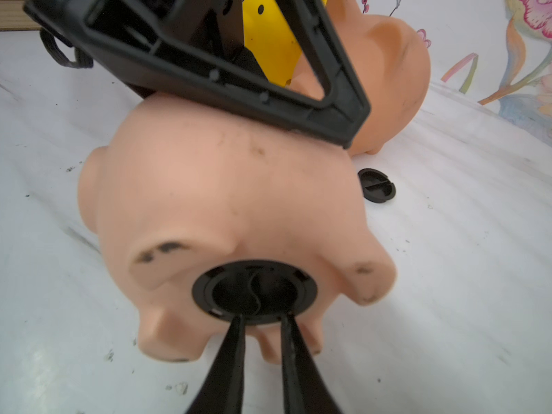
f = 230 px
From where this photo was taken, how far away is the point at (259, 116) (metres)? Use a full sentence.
In camera coordinates, the point at (259, 116) has a depth of 0.061 metres.
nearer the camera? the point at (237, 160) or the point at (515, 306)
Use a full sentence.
Between the point at (237, 160) and the point at (515, 306), the one closer to the camera is the point at (237, 160).
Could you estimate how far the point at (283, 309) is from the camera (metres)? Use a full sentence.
The photo places the point at (283, 309) at a depth of 0.084 metres.
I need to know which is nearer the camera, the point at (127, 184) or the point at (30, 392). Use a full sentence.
Between the point at (127, 184) and the point at (30, 392), the one closer to the camera is the point at (127, 184).
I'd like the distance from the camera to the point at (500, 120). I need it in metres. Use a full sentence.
The estimated depth of the point at (500, 120) from the camera is 0.359 metres.
